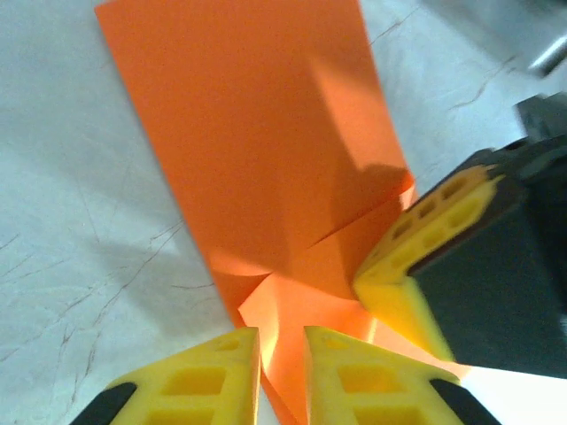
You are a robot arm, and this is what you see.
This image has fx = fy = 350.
Which direction along each gripper axis, and how far, to get the fingertips on the paper at (x=257, y=133), in millimetres?
=> That's 8 millimeters left, 43 millimeters up and 59 millimeters forward.
